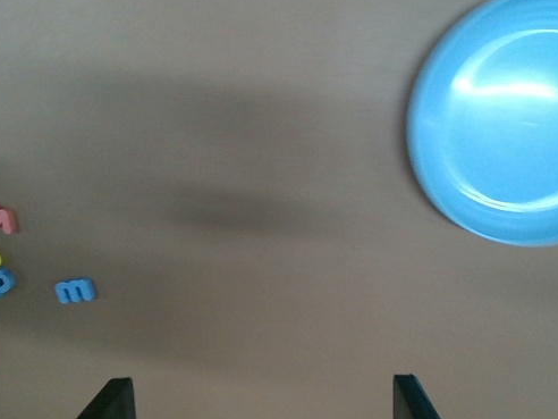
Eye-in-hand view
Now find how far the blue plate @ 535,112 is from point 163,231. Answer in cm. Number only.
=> 34.1
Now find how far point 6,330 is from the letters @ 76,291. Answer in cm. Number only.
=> 11.1
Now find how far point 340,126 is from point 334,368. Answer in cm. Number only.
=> 24.1
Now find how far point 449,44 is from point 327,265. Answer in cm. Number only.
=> 21.2
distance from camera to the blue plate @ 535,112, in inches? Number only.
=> 13.6
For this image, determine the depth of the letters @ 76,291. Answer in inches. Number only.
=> 17.8
